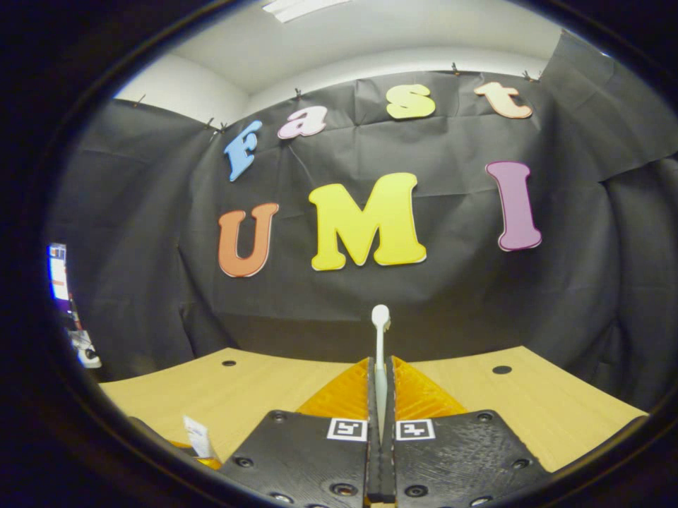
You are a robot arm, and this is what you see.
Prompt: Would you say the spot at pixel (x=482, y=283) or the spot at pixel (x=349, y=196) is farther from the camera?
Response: The spot at pixel (x=349, y=196).

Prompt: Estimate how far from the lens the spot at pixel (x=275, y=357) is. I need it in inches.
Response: 28.2 inches.

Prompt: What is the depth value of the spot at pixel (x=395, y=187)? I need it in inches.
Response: 25.9 inches.

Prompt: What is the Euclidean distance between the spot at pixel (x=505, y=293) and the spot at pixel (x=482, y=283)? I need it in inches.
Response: 3.3 inches.

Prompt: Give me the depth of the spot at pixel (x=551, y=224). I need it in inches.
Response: 17.5 inches.

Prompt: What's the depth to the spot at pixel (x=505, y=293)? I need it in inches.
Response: 20.0 inches.

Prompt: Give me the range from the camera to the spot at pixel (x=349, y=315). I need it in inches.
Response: 25.6 inches.

